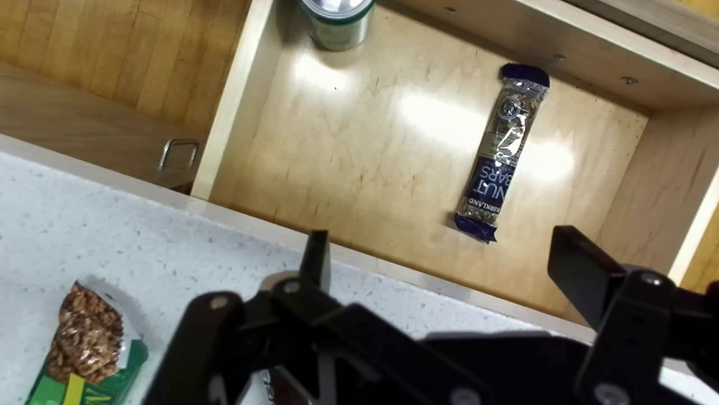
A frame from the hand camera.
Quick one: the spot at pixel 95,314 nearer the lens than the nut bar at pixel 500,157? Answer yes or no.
yes
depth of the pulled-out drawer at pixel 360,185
It's about 0.378 m away.
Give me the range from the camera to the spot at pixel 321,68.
I'd estimate 0.361 m.
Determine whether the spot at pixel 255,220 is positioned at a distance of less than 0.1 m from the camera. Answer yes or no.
no
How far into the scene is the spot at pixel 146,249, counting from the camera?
Roughly 0.219 m.
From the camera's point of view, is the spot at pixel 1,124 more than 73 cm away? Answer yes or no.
no
